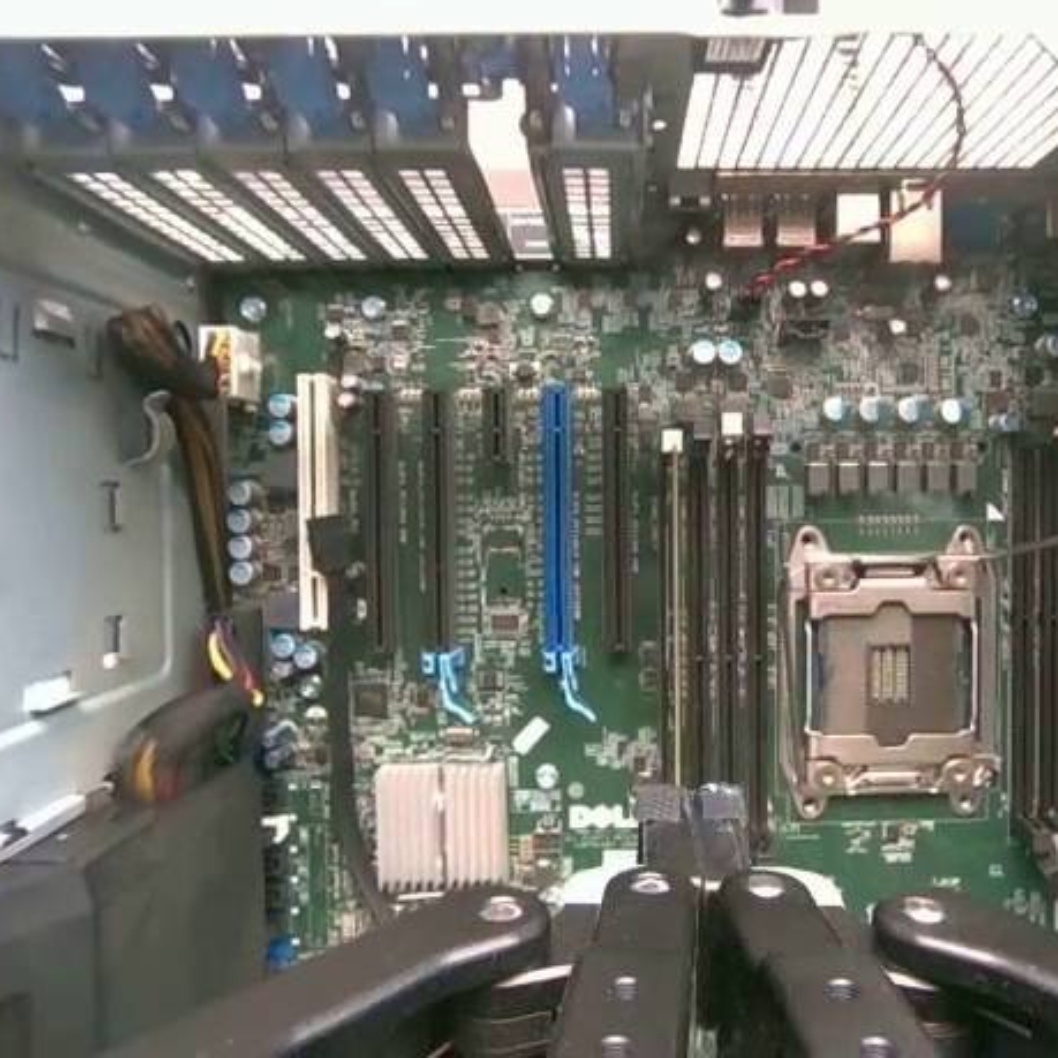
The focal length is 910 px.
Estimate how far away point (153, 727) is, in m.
0.249
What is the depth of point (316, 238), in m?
0.279
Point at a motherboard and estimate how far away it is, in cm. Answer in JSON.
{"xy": [697, 529], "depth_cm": 31.6}
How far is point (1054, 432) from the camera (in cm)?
30.3
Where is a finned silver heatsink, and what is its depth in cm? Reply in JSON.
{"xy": [441, 814], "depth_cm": 31.1}
